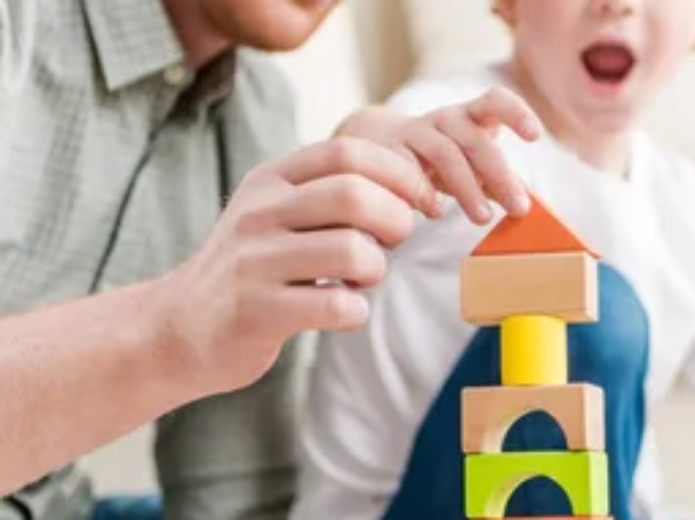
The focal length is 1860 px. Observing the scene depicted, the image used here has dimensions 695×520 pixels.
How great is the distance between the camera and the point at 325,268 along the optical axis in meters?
0.74

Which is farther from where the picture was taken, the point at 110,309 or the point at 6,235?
the point at 6,235

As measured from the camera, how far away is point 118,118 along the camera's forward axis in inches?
47.2

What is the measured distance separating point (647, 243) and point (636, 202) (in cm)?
3

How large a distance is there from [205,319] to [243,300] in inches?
0.9

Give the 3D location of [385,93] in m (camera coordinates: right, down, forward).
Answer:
(0.05, -0.20, 2.22)

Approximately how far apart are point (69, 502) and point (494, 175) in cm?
57

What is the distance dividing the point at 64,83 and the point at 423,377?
29 cm

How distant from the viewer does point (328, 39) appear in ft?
6.31

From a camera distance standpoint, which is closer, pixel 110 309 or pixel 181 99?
pixel 110 309

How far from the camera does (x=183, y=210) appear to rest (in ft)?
4.08

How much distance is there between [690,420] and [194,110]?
0.55 metres

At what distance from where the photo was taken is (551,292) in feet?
2.55

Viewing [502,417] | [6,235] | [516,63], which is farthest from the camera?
[516,63]

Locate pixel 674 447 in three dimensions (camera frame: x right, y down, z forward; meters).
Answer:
(0.28, 0.16, 1.56)

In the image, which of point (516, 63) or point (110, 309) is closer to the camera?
point (110, 309)

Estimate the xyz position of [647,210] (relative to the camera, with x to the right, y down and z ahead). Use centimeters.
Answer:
(21, -3, 128)

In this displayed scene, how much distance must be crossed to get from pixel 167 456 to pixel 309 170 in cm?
53

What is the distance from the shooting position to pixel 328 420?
1.22 metres

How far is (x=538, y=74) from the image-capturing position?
132 cm

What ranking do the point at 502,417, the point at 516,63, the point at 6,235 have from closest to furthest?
the point at 502,417 < the point at 6,235 < the point at 516,63

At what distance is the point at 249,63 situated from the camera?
1341 millimetres

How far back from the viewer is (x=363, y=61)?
87.7 inches
